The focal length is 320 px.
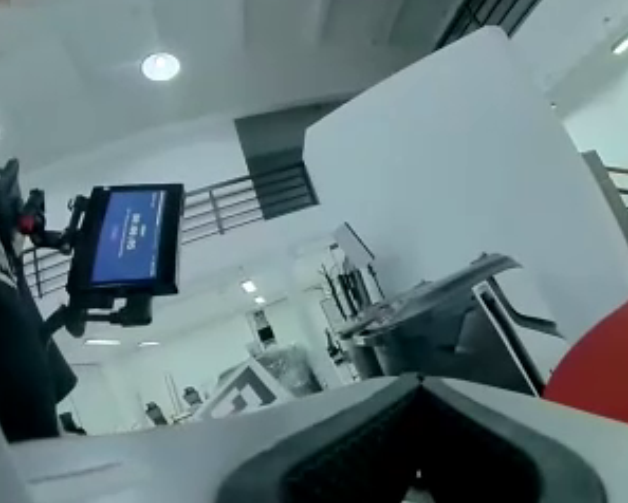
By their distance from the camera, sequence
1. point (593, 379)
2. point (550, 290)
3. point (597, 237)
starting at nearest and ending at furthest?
point (593, 379), point (597, 237), point (550, 290)

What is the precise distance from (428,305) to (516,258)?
0.59 meters

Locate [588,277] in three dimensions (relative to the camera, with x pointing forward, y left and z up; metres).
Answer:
(0.972, -1.089, -0.131)

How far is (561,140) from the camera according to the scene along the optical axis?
961mm

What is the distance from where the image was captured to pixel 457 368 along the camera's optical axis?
93.6 centimetres

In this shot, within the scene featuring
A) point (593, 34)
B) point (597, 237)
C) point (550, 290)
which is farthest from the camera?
point (593, 34)

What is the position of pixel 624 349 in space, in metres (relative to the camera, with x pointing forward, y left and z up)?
(0.489, -0.683, -0.252)

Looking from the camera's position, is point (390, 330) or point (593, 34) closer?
point (390, 330)

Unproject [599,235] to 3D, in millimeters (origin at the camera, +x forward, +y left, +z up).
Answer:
(915, -1097, 47)

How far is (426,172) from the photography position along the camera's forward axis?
1.58m

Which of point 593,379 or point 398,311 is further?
point 398,311

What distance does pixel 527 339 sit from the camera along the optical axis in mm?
950

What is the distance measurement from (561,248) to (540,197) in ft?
0.79

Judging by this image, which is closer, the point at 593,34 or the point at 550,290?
the point at 550,290

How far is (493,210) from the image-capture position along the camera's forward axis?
128.4cm

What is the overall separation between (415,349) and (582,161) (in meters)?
1.00

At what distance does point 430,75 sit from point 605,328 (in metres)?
1.42

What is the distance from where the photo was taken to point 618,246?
0.87 m

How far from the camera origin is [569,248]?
1.02 meters

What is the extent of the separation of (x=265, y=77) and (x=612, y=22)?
499.6 centimetres

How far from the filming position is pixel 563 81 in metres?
2.64

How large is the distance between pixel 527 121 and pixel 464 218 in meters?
0.56

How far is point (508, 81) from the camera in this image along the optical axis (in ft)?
3.57
